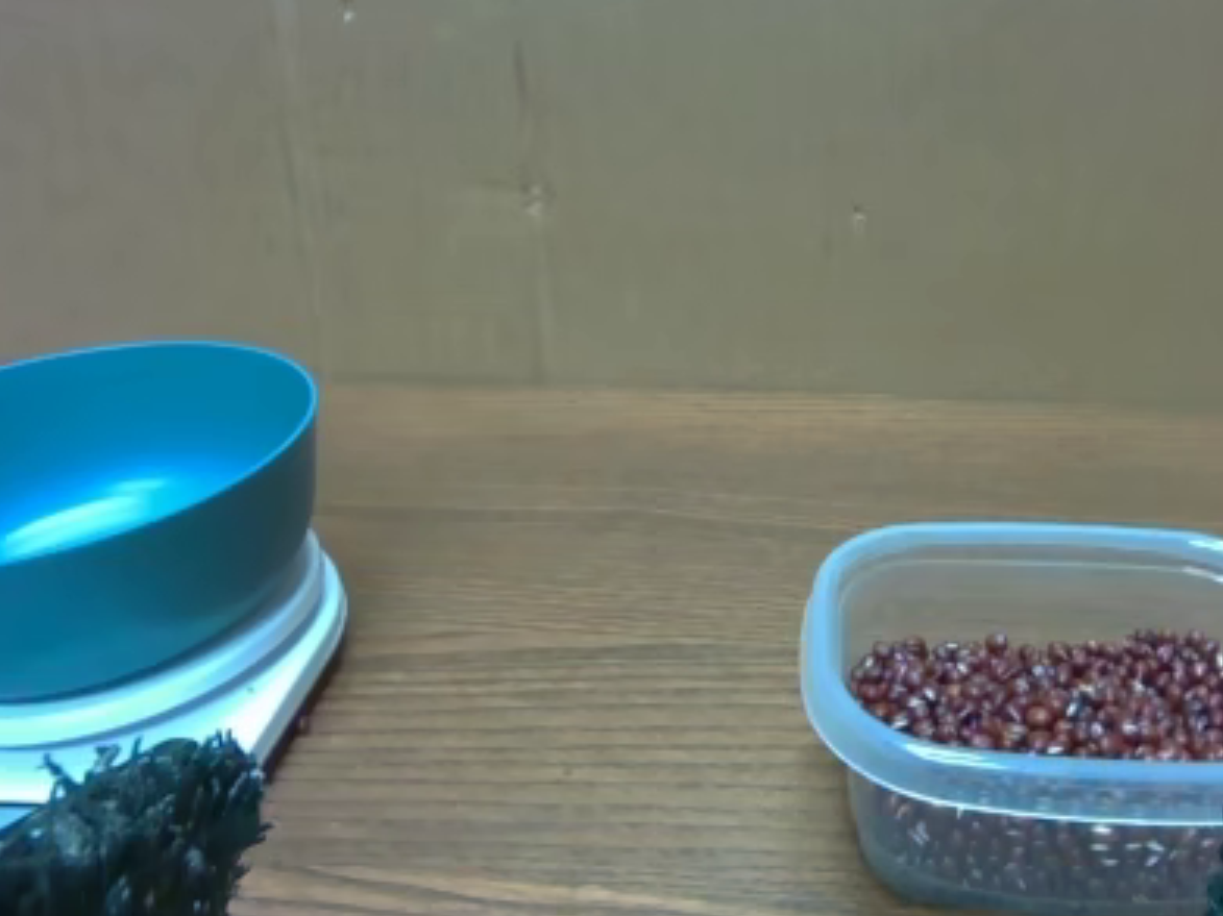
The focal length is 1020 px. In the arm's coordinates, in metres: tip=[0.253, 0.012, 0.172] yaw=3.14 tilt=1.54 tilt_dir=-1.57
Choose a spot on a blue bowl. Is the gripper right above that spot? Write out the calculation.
Blue bowl: at (29, 526)
Spot straight below the gripper: below the picture
Error right in the picture ≈ -0.283 m
Error up in the picture ≈ 0.268 m
Picture right, in the arm's axes = (cos(yaw), sin(yaw)) = (cos(3.14), sin(3.14)) = (-1.000, 0.002)
Picture up, in the arm's axes = (-sin(yaw), cos(yaw)) = (-0.002, -1.000)
Move = error right * picture right + error up * picture up = -0.283 * (-1.000, 0.002) + 0.268 * (-0.002, -1.000) = (0.282, -0.269) m
Target = tip + move = (0.253, 0.012) + (0.282, -0.269) = (0.535, -0.257) m
Distance to move = sqrt(0.282^2 + (-0.269)^2) = 0.390 m
Lined up (within 0.02 m)? 0.390 >= 0.02, so no
